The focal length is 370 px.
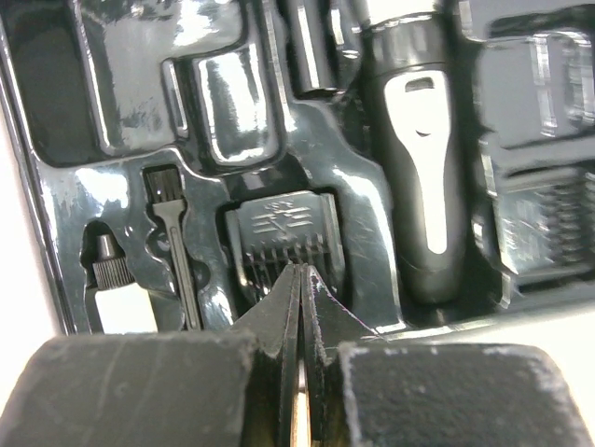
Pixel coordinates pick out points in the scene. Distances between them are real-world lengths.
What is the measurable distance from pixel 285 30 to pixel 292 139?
0.142 ft

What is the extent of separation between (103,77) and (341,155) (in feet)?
0.422

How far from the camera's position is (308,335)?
0.256 ft

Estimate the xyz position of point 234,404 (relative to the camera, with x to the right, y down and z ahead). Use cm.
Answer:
(-0.5, 1.5, 3.1)

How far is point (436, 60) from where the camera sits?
146 millimetres

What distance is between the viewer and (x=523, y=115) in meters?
0.153

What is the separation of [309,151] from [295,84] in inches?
1.09

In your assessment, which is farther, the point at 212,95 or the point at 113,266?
the point at 212,95

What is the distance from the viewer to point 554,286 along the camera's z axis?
0.511ft

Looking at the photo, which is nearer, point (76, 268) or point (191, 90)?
point (76, 268)

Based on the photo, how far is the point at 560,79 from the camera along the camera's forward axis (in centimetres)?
15.4

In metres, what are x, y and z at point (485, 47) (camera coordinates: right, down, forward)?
(0.076, -0.072, 0.147)

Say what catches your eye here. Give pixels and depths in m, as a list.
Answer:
- slim black clipper (423, 158): 0.150 m
- black guide comb (281, 233): 0.156 m
- small brush (172, 242): 0.152 m
- oil bottle (114, 293): 0.155 m

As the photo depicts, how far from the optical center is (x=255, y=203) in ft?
0.510

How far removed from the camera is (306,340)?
0.076 meters

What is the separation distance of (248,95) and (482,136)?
0.107 metres

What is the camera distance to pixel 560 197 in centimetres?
15.6
